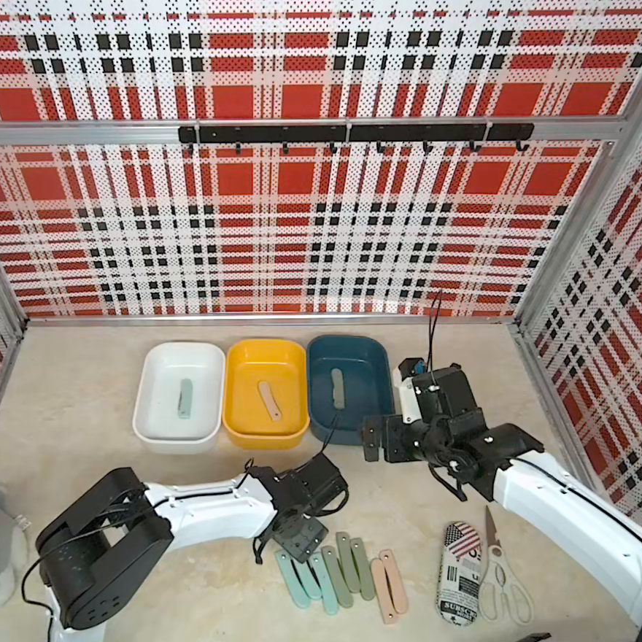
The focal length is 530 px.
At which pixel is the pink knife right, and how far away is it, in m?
(393, 608), 0.826 m
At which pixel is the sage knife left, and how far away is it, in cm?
(334, 572), 86.2 cm
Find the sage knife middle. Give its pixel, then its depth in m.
(346, 564), 0.871 m
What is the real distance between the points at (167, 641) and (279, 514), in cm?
34.3
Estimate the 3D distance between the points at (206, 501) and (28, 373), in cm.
74.8
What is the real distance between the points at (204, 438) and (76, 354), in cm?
40.3
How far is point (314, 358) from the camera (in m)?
1.10
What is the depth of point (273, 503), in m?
0.63
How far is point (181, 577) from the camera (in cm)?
86.8
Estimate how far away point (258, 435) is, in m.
0.99
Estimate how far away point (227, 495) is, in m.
0.59
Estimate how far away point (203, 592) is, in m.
0.86
